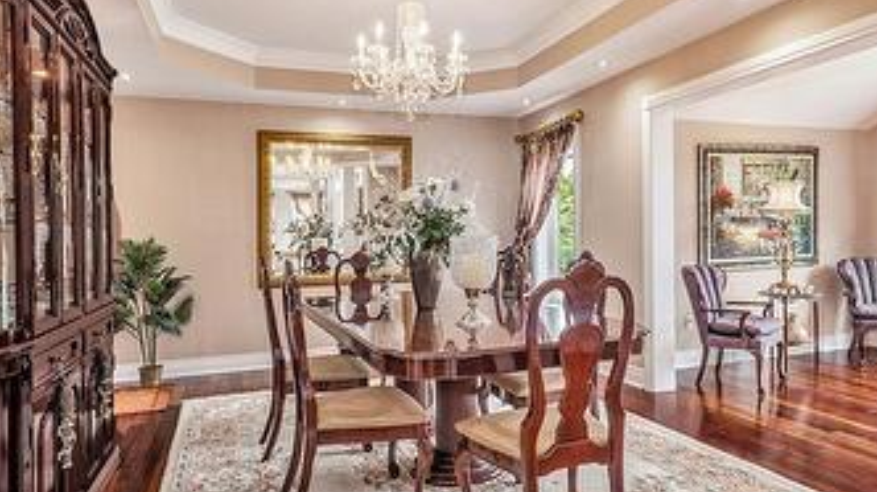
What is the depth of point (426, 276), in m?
3.387
